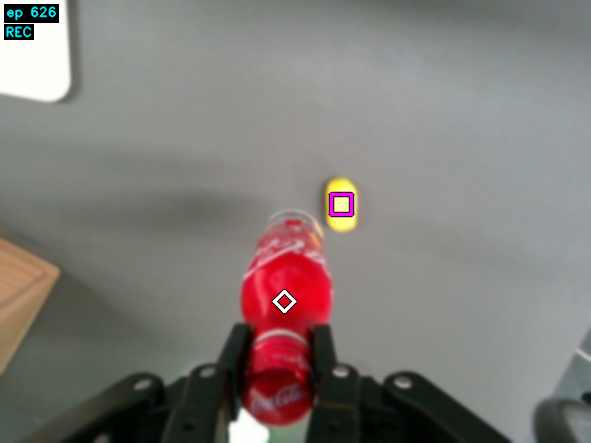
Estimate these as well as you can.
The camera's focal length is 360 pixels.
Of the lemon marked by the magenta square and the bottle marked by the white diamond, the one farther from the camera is the lemon.
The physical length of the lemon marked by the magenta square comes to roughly 83 millimeters.
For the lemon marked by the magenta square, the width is 48 millimeters.
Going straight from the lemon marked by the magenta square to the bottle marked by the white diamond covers 377 millimeters.
